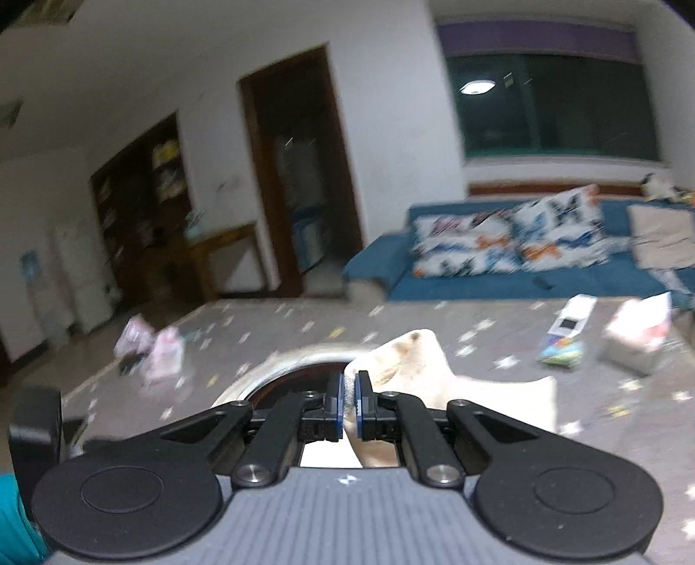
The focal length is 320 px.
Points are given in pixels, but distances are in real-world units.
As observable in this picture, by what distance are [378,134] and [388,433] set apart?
7.609 feet

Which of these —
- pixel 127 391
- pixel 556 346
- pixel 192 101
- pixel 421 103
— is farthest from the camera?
pixel 192 101

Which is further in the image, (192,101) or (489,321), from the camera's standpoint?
(192,101)

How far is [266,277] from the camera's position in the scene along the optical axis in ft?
9.441

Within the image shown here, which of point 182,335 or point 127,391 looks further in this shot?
point 182,335

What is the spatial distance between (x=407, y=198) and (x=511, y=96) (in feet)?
4.781

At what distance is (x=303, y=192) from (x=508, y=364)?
3856mm

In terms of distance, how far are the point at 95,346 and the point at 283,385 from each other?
349.4cm

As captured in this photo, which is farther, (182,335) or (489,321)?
(182,335)

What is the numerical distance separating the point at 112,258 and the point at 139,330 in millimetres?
4234

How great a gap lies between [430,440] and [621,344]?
0.441 metres

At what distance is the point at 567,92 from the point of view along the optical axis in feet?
6.198

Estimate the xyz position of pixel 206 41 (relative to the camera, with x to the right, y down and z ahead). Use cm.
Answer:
(-127.2, -234.1, 199.5)

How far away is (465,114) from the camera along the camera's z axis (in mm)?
2333

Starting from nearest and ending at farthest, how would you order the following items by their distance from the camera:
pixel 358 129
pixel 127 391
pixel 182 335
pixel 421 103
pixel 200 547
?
pixel 200 547 → pixel 127 391 → pixel 182 335 → pixel 421 103 → pixel 358 129

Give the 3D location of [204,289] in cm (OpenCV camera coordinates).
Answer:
(-106.4, -8.8, 224.9)

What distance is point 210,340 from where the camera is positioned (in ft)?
2.271

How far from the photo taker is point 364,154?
7.068 ft

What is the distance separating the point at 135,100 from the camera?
8.295 feet

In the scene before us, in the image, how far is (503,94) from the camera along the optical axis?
2.138m

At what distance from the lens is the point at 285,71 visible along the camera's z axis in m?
2.075

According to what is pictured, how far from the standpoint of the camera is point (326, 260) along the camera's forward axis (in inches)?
155.43

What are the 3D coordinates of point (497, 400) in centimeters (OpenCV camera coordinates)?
(18.2, 12.0, 34.8)
